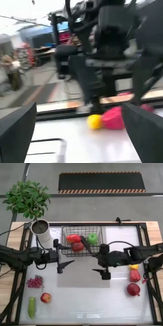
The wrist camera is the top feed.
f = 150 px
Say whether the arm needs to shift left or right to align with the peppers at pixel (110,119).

right

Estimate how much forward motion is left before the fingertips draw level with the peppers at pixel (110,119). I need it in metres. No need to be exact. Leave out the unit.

0.34

